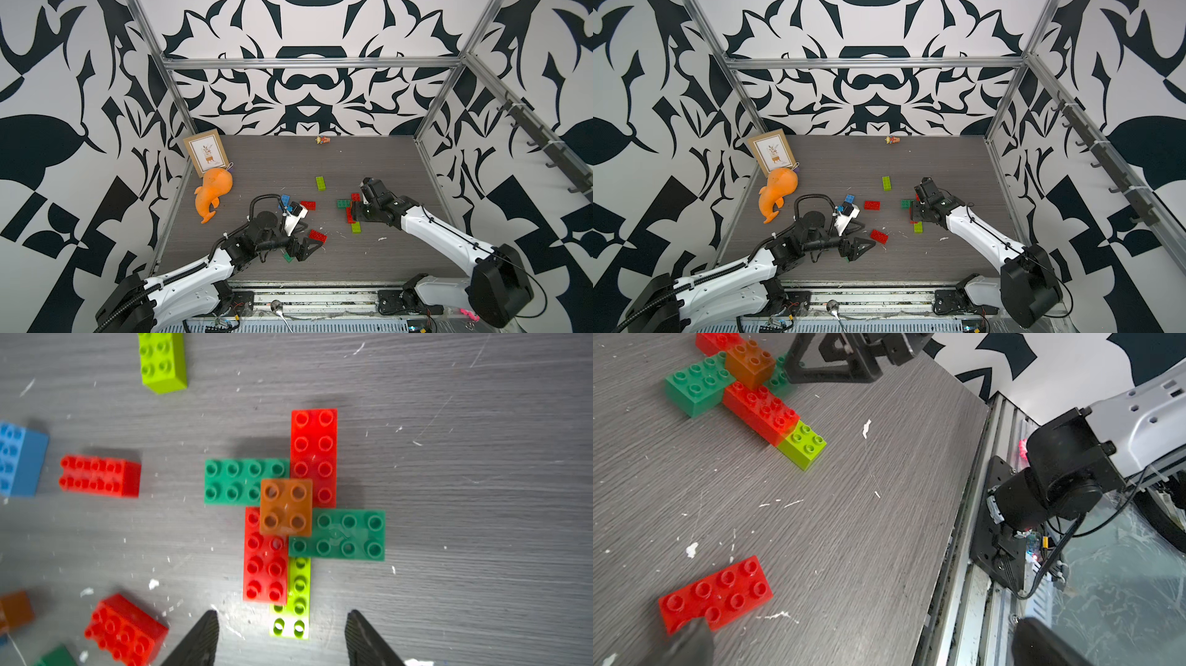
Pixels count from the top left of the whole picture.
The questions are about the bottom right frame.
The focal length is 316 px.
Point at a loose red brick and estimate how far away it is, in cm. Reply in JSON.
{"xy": [717, 593], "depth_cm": 20.7}
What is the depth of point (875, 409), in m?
0.444
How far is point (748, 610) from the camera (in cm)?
21.1
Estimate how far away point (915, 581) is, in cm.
31.4
